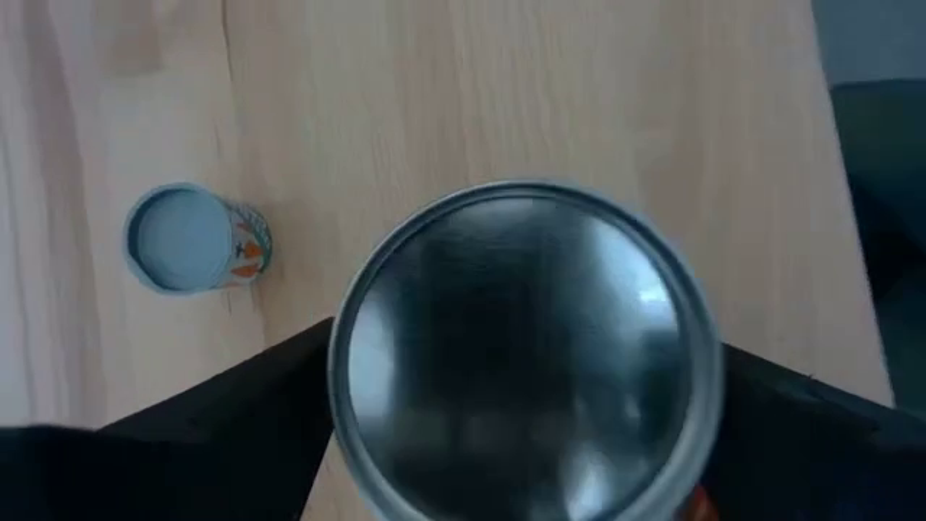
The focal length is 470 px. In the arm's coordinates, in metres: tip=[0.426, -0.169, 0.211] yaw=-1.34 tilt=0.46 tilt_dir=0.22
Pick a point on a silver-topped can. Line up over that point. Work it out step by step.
Silver-topped can: at (524, 352)
Going straight down, the gripper lands at: (509, 346)
Error right in the picture ~ 0.001 m
Error up in the picture ~ 0.001 m
Picture right, in the arm's axes = (cos(yaw), sin(yaw)) = (cos(-1.34), sin(-1.34)) = (0.229, -0.973)
Picture up, in the arm's axes = (-sin(yaw), cos(yaw)) = (0.973, 0.229)
Move = error right * picture right + error up * picture up = 0.001 * (0.229, -0.973) + 0.001 * (0.973, 0.229) = (0.001, -0.001) m
New position = tip + move = (0.426, -0.169) + (0.001, -0.001) = (0.427, -0.170) m
Distance to move = sqrt(0.001**2 + (-0.001)**2) = 0.001 m
Already lined up (within 0.02 m)? 0.001 < 0.02, so yes
